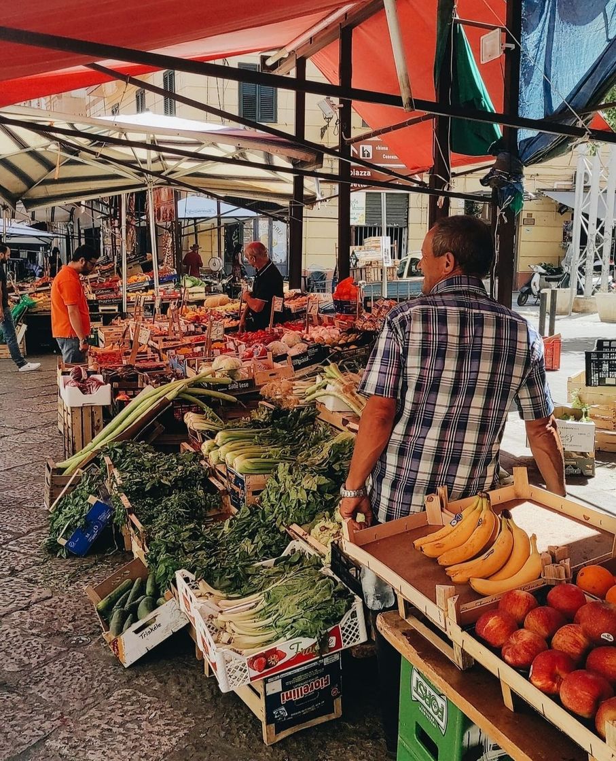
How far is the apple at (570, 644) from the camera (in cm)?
179.7
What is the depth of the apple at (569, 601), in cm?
196.1
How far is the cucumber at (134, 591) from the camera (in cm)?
371.9
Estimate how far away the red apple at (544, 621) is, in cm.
188.1
